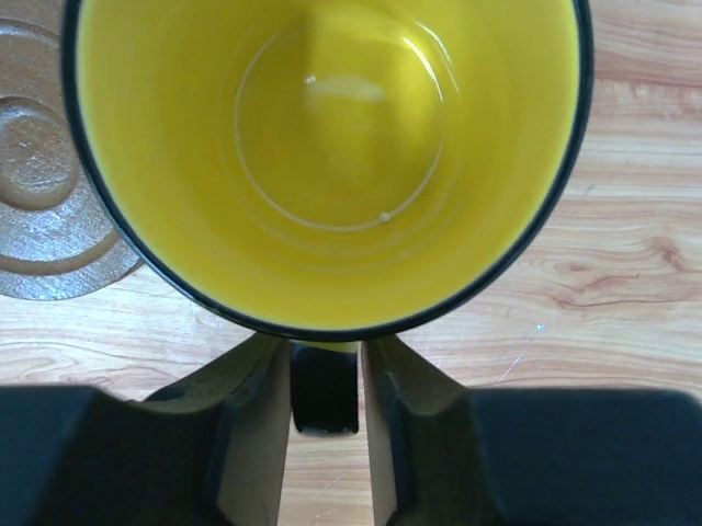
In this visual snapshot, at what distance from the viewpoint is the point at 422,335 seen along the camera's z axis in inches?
7.07

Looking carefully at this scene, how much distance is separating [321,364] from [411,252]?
35mm

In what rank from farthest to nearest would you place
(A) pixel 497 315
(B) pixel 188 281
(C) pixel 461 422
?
(A) pixel 497 315, (B) pixel 188 281, (C) pixel 461 422

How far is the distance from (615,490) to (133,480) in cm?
4.2

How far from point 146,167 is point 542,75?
7.9 cm

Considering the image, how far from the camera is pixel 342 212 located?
137 millimetres

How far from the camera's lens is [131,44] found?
8.0 cm

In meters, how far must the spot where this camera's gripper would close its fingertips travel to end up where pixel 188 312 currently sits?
0.07

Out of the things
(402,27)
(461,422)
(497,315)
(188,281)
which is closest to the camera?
(461,422)

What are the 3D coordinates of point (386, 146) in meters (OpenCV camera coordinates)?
(0.012, -0.036, 0.136)

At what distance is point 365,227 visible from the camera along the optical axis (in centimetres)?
13.2

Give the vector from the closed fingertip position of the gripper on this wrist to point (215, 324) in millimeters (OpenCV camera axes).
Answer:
(-49, 8, 30)

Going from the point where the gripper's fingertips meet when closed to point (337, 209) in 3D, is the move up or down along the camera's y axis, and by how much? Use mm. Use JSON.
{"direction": "up", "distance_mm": 36}

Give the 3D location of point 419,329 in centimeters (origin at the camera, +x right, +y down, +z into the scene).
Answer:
(3.0, 2.9, 17.9)

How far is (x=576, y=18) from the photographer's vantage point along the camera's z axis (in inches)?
2.77

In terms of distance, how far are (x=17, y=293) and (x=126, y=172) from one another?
0.13m

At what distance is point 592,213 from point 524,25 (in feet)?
0.36

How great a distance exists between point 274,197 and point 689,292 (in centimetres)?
17.2

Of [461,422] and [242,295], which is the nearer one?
[461,422]

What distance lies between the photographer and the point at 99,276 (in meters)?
0.16

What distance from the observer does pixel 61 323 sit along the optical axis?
18.0 cm

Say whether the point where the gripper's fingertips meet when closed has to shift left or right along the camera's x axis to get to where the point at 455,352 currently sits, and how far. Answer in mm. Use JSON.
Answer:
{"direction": "right", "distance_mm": 52}

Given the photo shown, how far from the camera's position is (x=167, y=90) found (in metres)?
0.09

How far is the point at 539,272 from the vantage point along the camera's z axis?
0.17 meters

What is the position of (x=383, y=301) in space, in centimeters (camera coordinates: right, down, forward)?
(0.7, 0.8, 8.7)

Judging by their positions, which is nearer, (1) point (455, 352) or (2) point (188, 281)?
(2) point (188, 281)
